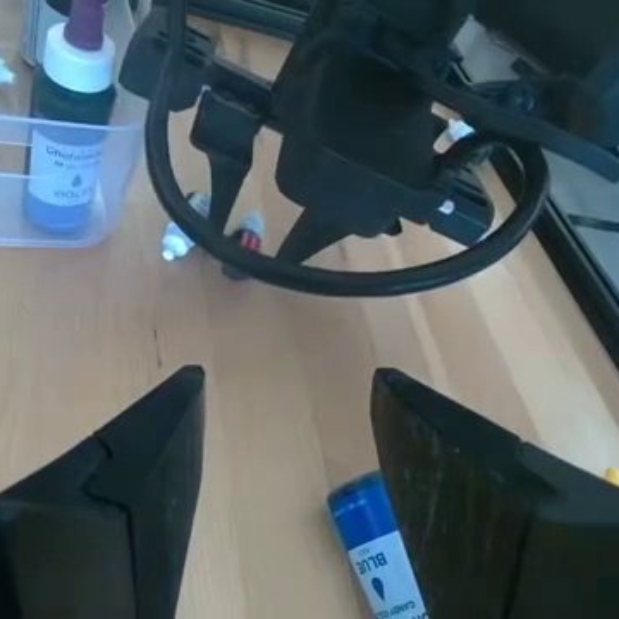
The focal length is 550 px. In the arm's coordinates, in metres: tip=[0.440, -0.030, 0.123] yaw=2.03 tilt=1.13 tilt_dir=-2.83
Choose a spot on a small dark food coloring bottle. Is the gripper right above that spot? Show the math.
Small dark food coloring bottle: at (73, 85)
Where the gripper would land: (159, 589)
Gap right in the image ≈ -0.072 m
Gap up in the image ≈ 0.154 m
Image right, in the arm's axes = (cos(yaw), sin(yaw)) = (cos(2.03), sin(2.03)) = (-0.443, 0.896)
Image up, in the arm's axes = (-sin(yaw), cos(yaw)) = (-0.896, -0.443)
Move = gap right · image right + gap up · image up = -0.072 · (-0.443, 0.896) + 0.154 · (-0.896, -0.443) = (-0.106, -0.133) m
Goal = tip + move = (0.440, -0.030) + (-0.106, -0.133) = (0.334, -0.163) m
Distance to move = √((-0.106)² + (-0.133)²) = 0.170 m
Lined up (within 0.02 m)? 0.170 ≥ 0.02, so no
